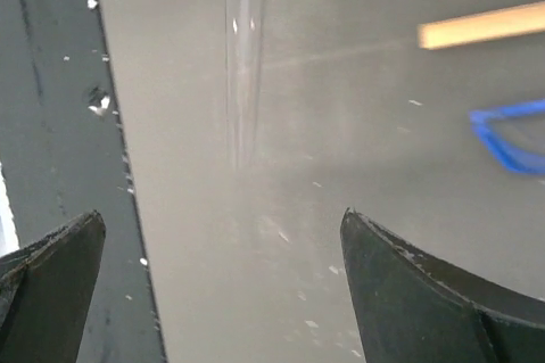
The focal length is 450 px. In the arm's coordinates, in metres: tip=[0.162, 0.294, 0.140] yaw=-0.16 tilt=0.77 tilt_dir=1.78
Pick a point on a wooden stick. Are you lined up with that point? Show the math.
Wooden stick: at (512, 19)
Spot straight below the gripper: (297, 161)
Gap right in the image ≈ 0.107 m
Gap up in the image ≈ 0.078 m
Image right, in the arm's axes = (cos(yaw), sin(yaw)) = (cos(-0.16), sin(-0.16)) = (0.987, -0.159)
Image up, in the arm's axes = (-sin(yaw), cos(yaw)) = (0.159, 0.987)
Move = gap right × image right + gap up × image up = 0.107 × (0.987, -0.159) + 0.078 × (0.159, 0.987) = (0.118, 0.060) m
Goal = tip + move = (0.162, 0.294) + (0.118, 0.060) = (0.280, 0.354) m
Distance to move = √(0.118² + 0.060²) = 0.132 m
Lined up (within 0.02 m)? 0.132 ≥ 0.02, so no
